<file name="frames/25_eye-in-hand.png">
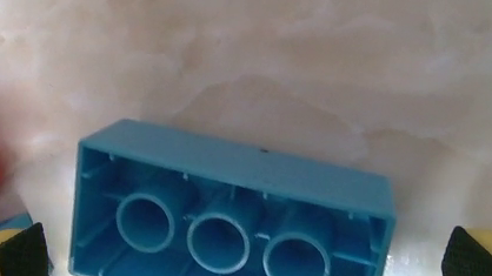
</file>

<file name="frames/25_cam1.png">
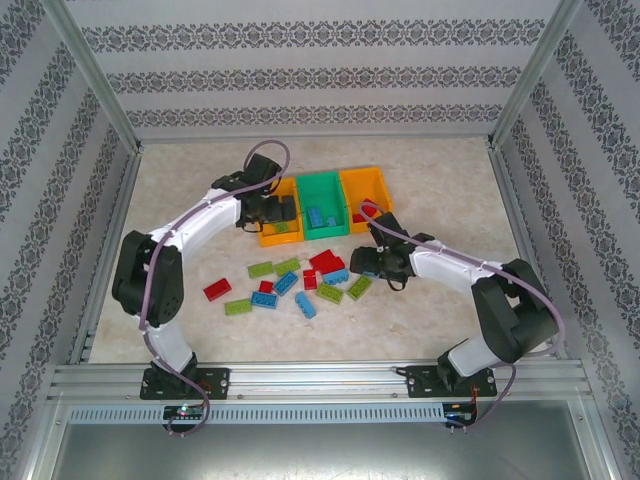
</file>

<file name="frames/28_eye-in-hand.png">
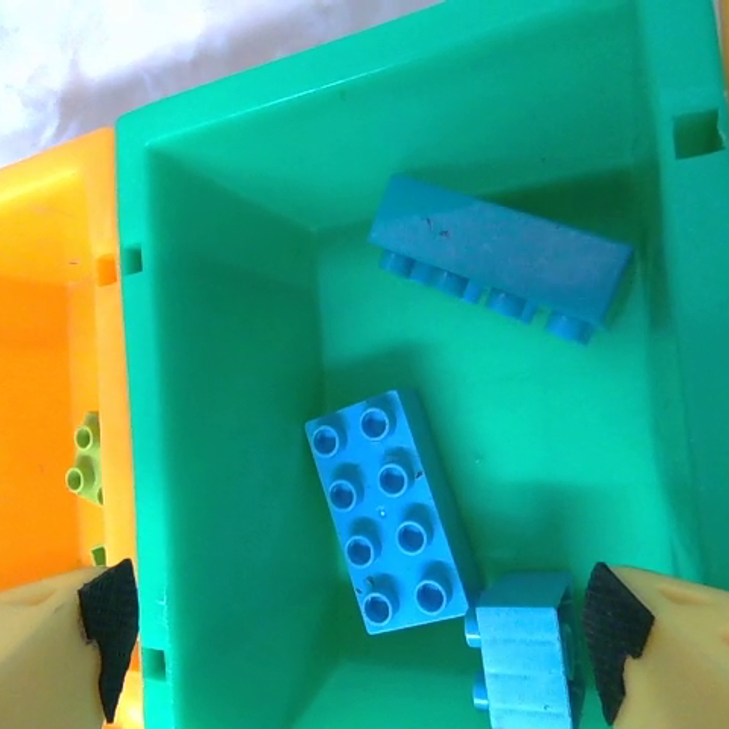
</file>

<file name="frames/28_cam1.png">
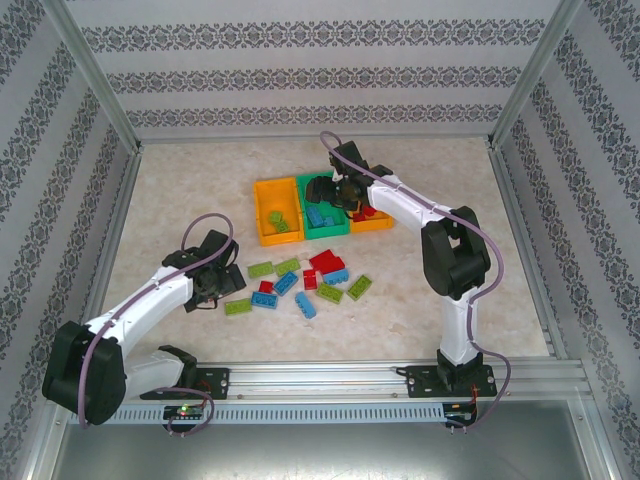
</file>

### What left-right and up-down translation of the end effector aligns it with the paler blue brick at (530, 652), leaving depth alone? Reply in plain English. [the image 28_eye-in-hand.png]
Shift it 4.2 centimetres to the right and 5.0 centimetres down.

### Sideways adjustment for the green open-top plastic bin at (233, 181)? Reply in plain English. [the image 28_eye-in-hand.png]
I'd say 3.2 centimetres to the left.

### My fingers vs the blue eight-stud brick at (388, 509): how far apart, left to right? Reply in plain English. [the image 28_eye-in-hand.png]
Close to 0.9 centimetres to the right.

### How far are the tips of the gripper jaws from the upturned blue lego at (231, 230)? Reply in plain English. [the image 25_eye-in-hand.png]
Estimated at 1.0 centimetres.

